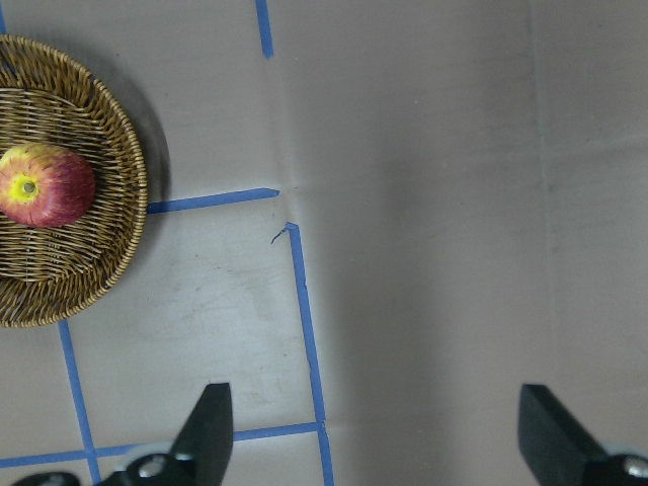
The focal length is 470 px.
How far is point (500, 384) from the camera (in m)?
0.47
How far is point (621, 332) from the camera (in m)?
0.47
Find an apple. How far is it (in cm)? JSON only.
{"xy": [46, 179], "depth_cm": 38.4}
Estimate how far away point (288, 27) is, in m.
0.42
